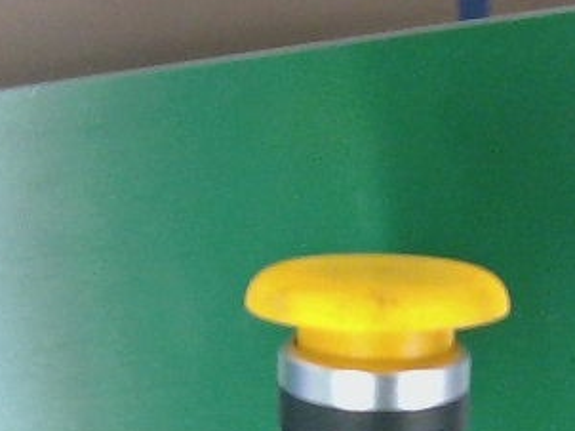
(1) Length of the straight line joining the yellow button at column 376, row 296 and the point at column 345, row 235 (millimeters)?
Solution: roughly 96 millimeters
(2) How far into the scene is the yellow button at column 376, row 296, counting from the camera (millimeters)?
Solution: Somewhere near 129 millimeters.
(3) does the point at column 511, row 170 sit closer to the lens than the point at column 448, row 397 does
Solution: no
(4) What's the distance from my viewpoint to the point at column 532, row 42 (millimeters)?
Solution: Its depth is about 218 millimeters.
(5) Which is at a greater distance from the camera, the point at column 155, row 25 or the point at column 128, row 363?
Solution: The more distant is the point at column 155, row 25.
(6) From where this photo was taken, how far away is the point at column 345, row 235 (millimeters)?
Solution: 225 millimeters from the camera.
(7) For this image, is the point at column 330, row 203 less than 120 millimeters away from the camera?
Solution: no
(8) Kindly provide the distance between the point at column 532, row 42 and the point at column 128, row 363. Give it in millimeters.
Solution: Approximately 130 millimeters.
